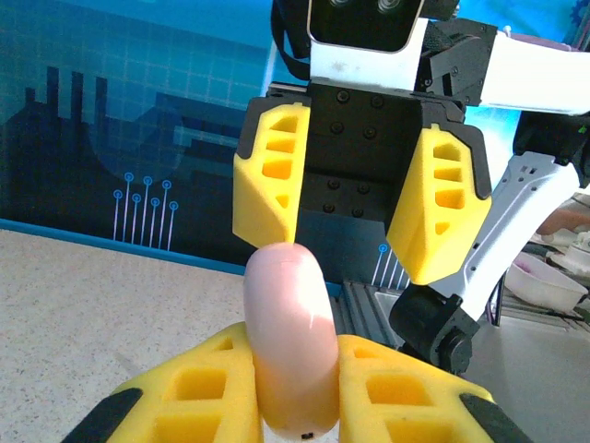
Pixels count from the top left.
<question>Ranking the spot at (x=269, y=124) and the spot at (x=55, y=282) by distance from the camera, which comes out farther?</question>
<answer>the spot at (x=55, y=282)</answer>
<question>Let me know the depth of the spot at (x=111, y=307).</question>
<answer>501 millimetres</answer>
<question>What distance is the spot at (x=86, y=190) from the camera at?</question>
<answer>697 millimetres</answer>
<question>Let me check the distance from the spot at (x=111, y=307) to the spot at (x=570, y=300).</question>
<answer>957 millimetres</answer>
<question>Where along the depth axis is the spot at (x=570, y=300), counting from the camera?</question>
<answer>825 millimetres</answer>
